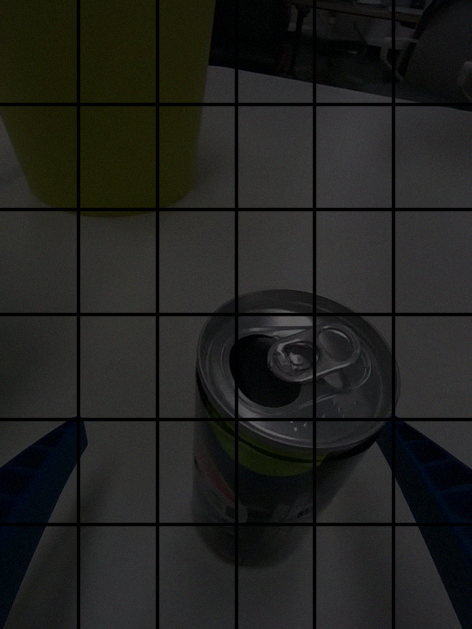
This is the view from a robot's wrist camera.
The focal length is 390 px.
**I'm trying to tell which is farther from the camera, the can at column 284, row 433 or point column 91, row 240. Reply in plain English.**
Of the can at column 284, row 433 and point column 91, row 240, the one farther from the camera is point column 91, row 240.

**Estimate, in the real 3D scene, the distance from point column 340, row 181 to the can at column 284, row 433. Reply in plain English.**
In the real scene, point column 340, row 181 and the can at column 284, row 433 are separated by 39.1 cm, point to point.

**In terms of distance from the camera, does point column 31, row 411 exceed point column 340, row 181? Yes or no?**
no

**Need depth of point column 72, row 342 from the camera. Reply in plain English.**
From where the picture was taken, point column 72, row 342 is about 22.9 cm away.

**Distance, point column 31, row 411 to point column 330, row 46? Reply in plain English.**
As the crow flies, point column 31, row 411 to point column 330, row 46 is 394.0 cm.

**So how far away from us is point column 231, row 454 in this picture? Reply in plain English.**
Point column 231, row 454 is at a depth of 9.6 cm.

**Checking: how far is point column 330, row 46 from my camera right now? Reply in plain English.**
In camera coordinates, point column 330, row 46 has a depth of 323.6 cm.

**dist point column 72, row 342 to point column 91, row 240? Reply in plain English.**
Point column 91, row 240 lies at a distance from point column 72, row 342 of about 10.7 cm.

